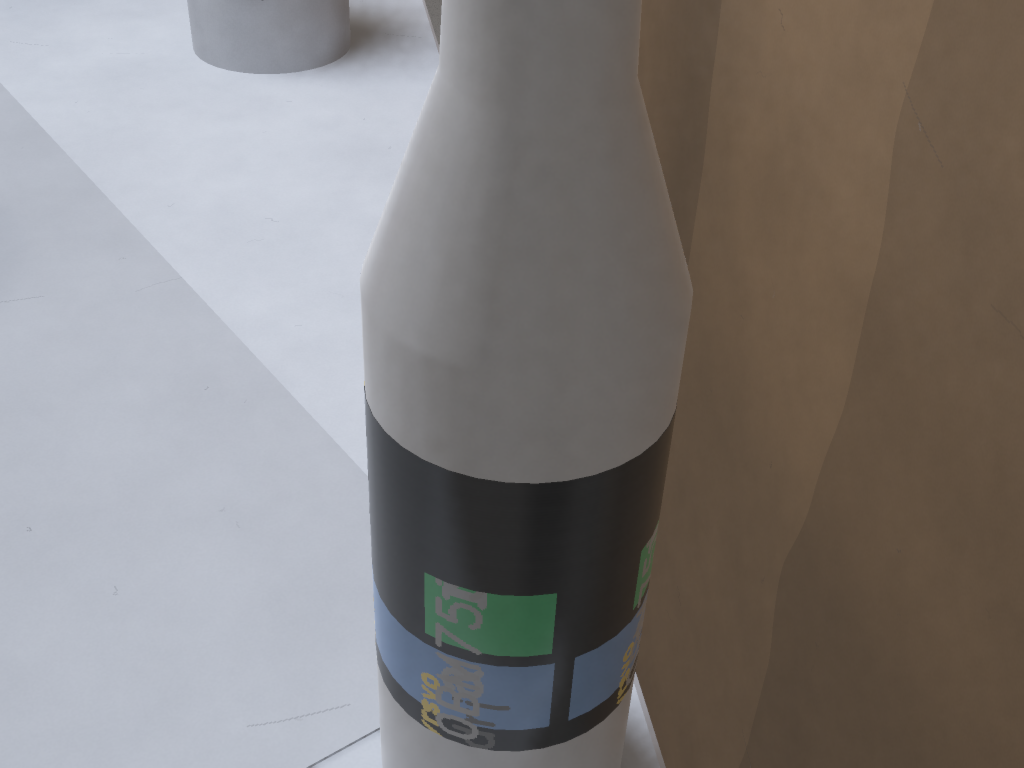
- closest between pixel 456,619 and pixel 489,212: Pixel 489,212.
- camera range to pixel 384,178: 542 millimeters.
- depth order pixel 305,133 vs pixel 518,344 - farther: Pixel 305,133.
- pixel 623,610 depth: 236 millimeters.
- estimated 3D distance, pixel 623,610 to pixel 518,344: 74 millimeters.
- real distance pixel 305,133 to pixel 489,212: 418 millimeters.
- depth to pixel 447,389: 194 millimeters.
